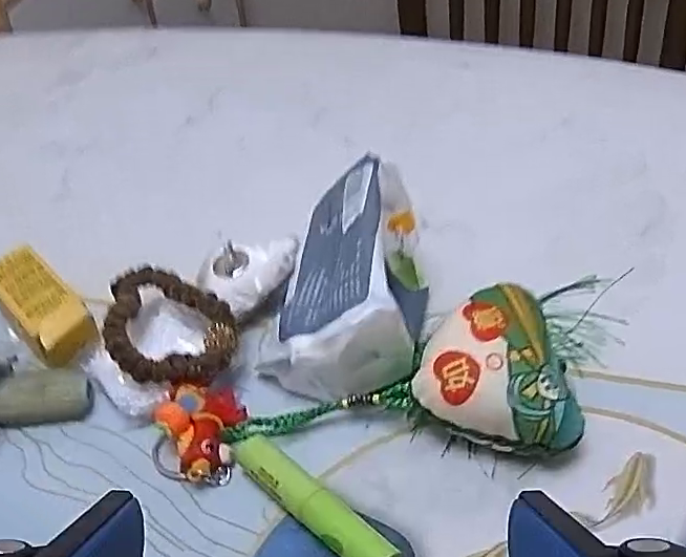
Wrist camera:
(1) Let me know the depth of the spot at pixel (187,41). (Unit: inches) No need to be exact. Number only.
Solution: 25
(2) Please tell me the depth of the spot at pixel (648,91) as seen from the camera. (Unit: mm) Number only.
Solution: 521
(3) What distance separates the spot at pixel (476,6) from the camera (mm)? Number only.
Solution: 1126
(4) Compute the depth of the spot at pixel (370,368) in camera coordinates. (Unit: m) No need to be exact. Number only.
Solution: 0.33
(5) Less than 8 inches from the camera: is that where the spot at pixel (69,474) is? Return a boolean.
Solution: False
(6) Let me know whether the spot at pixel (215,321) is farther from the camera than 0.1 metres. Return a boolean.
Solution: True
